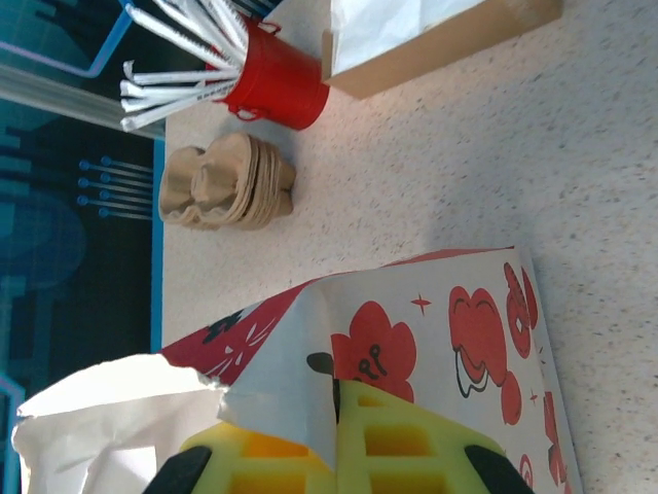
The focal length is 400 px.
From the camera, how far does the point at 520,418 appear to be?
0.204 metres

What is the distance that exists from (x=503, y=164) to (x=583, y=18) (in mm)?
115

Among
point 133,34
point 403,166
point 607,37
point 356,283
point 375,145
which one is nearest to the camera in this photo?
point 356,283

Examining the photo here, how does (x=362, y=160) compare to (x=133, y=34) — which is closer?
(x=362, y=160)

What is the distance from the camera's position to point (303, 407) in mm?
71

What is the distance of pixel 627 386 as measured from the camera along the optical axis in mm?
255

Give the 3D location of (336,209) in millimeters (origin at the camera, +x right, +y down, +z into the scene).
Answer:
(7, -47, 458)

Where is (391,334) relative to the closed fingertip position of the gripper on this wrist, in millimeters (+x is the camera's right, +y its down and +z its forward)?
(18, -8, 35)

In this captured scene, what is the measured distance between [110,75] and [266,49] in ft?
1.605

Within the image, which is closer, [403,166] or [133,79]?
[403,166]

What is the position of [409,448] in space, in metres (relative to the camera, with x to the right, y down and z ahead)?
(0.014, 0.035, 0.072)

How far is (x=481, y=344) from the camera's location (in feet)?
0.600

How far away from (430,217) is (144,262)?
68.4 centimetres

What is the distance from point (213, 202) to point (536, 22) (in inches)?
15.03

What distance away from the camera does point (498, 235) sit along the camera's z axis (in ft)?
1.061

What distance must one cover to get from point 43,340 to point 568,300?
2.631 feet

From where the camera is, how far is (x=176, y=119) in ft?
2.669

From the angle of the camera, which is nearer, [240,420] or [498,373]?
[240,420]

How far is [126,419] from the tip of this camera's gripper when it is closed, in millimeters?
79

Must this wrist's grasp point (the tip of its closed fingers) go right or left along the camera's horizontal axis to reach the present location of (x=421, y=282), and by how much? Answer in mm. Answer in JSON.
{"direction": "right", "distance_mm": 33}

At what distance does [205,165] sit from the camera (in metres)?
0.516

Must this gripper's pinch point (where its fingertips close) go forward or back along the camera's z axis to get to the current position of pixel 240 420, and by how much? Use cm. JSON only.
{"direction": "back", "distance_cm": 2.5}

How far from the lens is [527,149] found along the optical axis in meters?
0.313

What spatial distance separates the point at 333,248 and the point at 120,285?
55.8cm

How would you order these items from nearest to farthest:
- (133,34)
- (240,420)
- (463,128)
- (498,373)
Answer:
(240,420) < (498,373) < (463,128) < (133,34)

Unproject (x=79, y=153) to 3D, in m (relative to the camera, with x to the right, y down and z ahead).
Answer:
(-0.502, -0.195, 0.798)

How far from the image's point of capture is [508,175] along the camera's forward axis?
1.058ft
